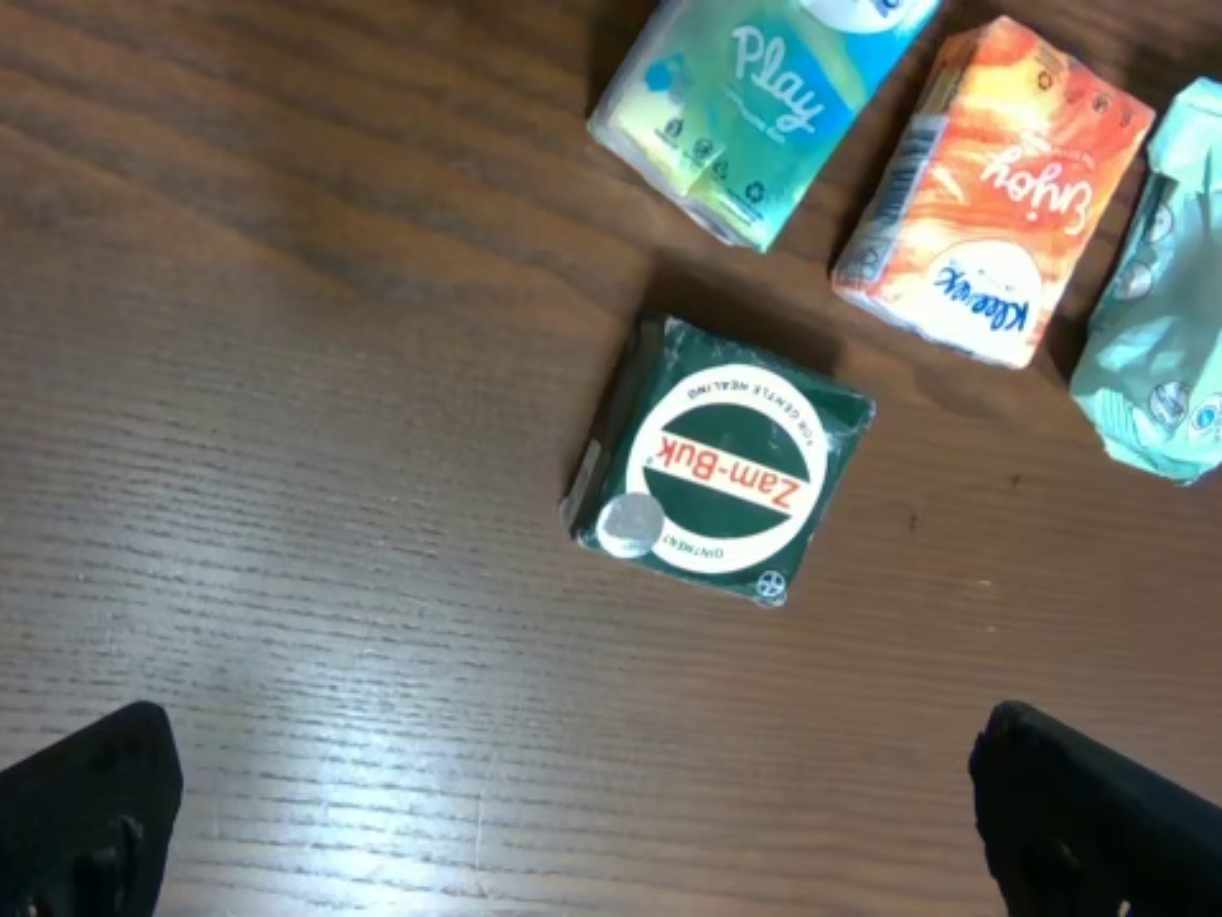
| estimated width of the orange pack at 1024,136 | 2 inches. |
